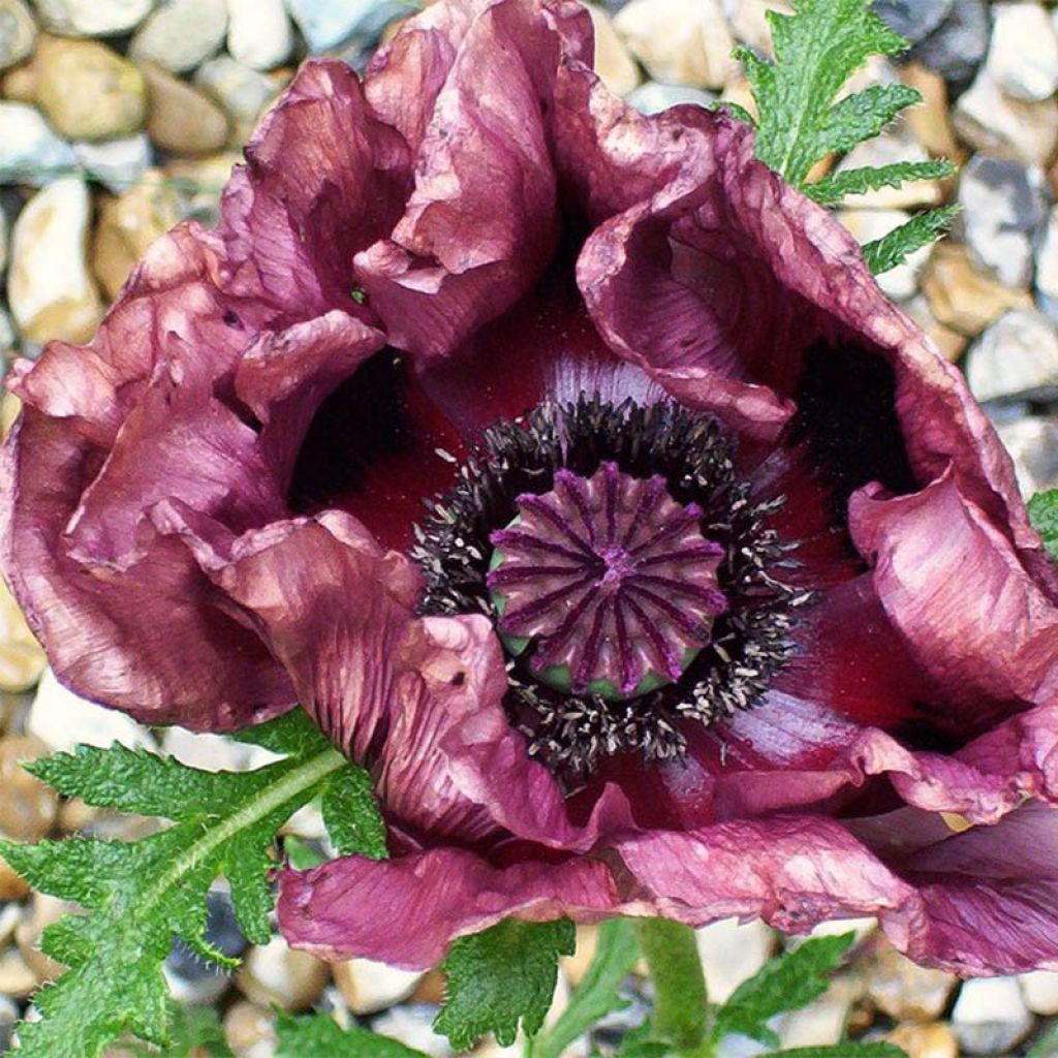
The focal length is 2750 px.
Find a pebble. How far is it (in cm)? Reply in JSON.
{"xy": [54, 266], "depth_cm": 52.3}
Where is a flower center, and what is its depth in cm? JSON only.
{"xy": [605, 584], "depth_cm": 30.6}
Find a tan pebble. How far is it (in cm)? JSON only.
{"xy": [131, 228], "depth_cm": 52.7}
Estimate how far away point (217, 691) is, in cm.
30.2
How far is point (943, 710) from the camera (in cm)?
30.0
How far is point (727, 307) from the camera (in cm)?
31.2
